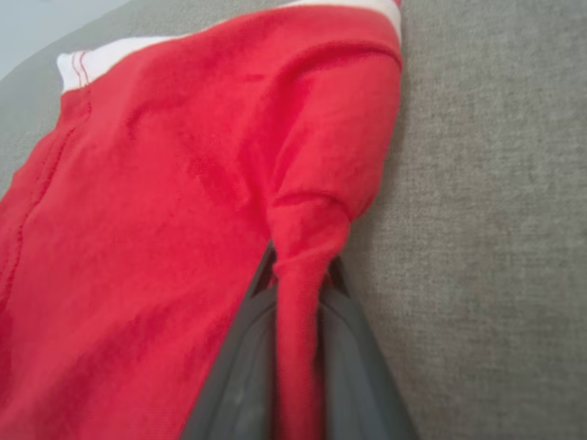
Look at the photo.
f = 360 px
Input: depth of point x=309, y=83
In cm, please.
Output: 11
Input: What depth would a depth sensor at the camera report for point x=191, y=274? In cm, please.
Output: 11
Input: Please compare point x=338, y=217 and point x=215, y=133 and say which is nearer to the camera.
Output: point x=338, y=217
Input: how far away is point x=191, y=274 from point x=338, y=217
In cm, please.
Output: 5
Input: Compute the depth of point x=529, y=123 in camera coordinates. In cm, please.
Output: 9
